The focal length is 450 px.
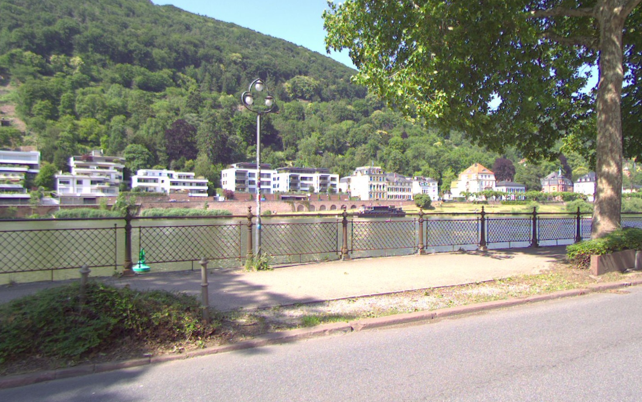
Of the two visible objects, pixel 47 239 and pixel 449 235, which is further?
pixel 449 235

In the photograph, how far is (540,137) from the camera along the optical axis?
1766 centimetres

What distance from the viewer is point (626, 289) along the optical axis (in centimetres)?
825

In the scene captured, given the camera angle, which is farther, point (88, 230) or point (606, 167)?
point (606, 167)

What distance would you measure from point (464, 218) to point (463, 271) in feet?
13.7

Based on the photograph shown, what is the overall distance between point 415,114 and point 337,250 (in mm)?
3690

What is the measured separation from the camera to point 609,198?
439 inches

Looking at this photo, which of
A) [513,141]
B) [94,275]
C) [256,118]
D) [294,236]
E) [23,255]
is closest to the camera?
[23,255]

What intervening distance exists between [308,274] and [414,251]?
174 inches

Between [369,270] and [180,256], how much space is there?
3899 millimetres

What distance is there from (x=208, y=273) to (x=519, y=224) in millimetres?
10506

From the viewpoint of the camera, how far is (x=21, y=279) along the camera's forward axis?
7991 mm

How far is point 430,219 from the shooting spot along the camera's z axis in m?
12.5

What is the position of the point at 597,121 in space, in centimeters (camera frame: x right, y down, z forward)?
(700, -193, 1120)

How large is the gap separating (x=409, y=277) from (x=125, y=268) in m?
5.45

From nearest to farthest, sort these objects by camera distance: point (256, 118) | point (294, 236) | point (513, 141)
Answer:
point (256, 118) < point (294, 236) < point (513, 141)

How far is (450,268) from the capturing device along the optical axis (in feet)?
32.0

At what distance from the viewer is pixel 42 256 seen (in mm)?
8108

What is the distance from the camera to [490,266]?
9.81m

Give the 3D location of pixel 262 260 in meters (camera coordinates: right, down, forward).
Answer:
(-1.26, 1.25, 9.70)

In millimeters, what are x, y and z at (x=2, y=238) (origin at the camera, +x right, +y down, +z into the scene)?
(-5457, 609, 7731)

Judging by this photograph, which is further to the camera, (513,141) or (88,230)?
(513,141)

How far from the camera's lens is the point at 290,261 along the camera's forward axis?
33.2ft
